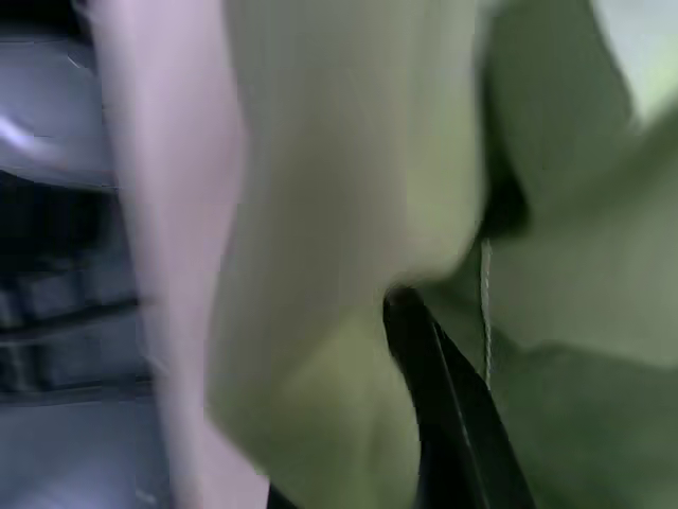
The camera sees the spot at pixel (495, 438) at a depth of 6.1 centimeters.
